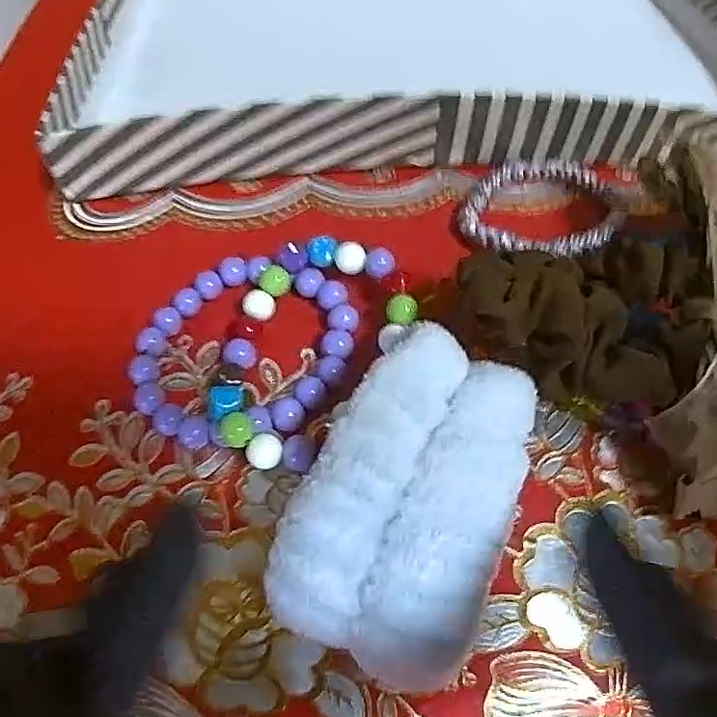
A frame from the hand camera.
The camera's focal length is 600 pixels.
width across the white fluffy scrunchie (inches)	2
